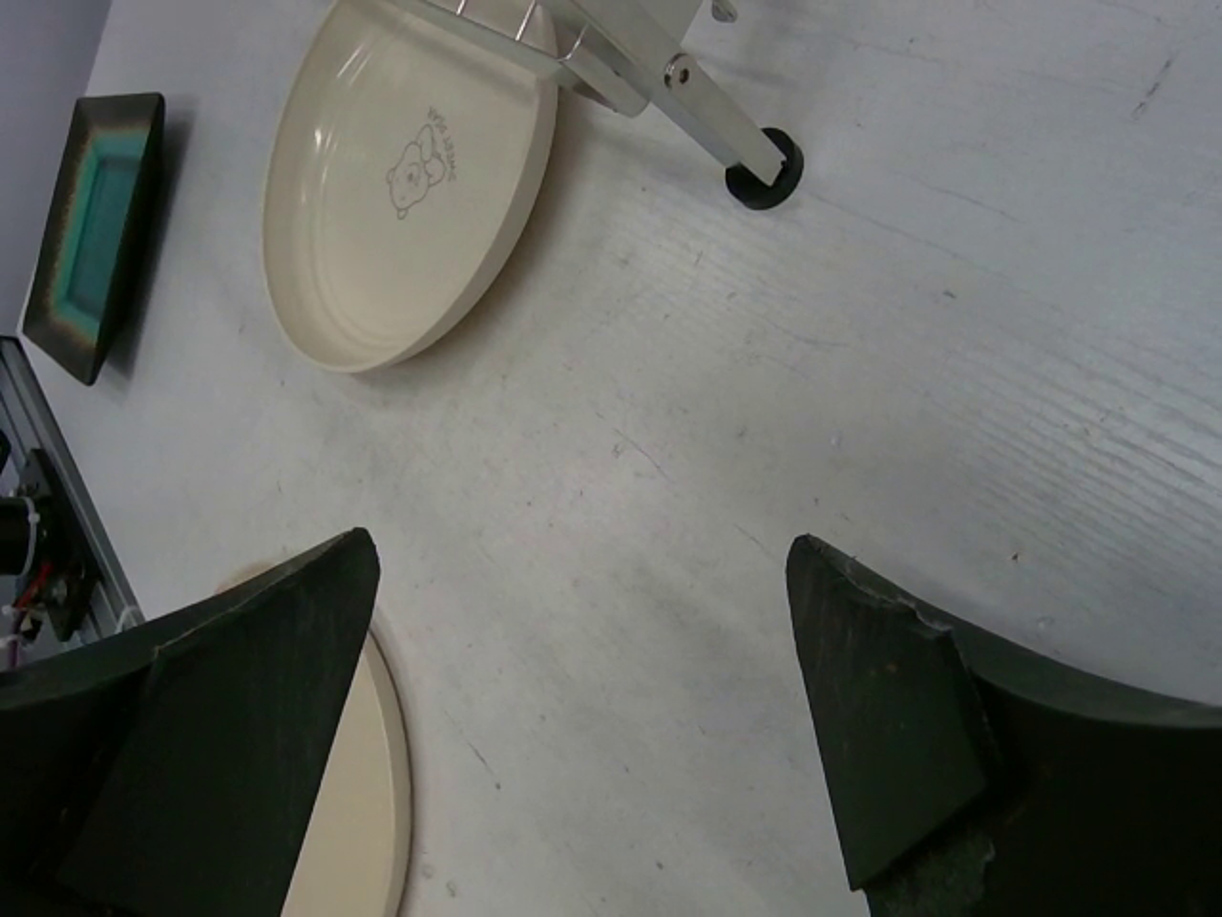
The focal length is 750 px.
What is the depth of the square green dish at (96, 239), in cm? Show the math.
Actual size ≈ 21.2 cm
Edge pixels: (66, 367), (128, 97)
Apparent size = √((128 − 66)² + (367 − 97)²) = 277 px
Distance = focal length × actual size / apparent size = 750 × 21.2 / 277 = 57.4 cm
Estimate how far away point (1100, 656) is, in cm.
16.7
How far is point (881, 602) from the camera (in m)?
0.106
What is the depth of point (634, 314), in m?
0.260
